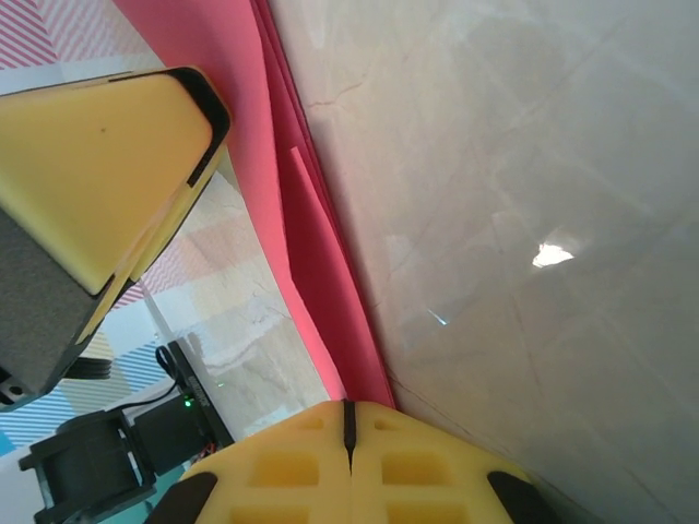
d(pixel [75, 73], pixel [129, 493]) (centimeters): 36.2
camera range to pixel [75, 73] (centimeters): 36.1
pixel [187, 56] depth (centimeters): 9.8
range to pixel [569, 302] (centimeters): 4.6
pixel [135, 417] z-depth (centimeters): 41.2
pixel [94, 496] distance from lens (centimeters): 34.9
Euclidean distance pixel [289, 205] to pixel [135, 417] (centimeters): 41.2
